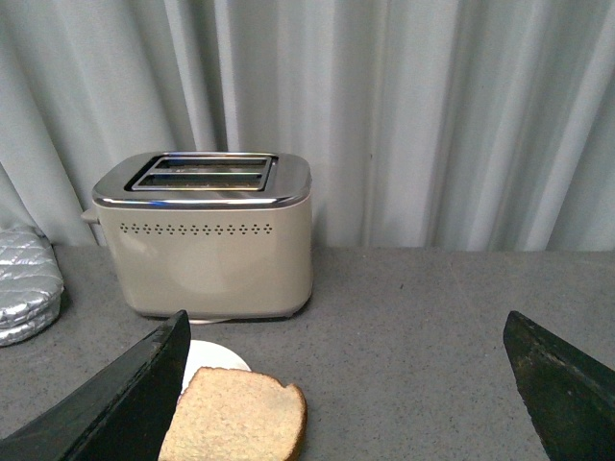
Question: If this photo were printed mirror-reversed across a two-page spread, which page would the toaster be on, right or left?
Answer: right

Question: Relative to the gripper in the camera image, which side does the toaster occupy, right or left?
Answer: left

